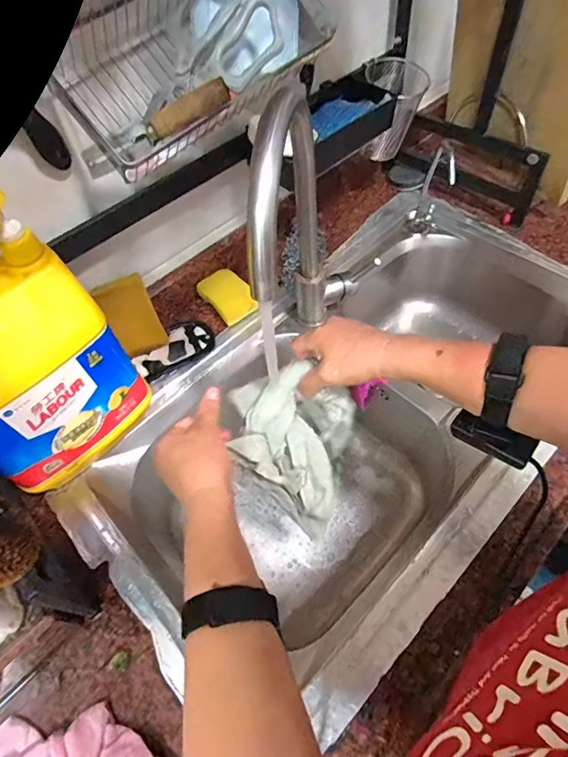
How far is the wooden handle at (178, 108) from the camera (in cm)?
42.7
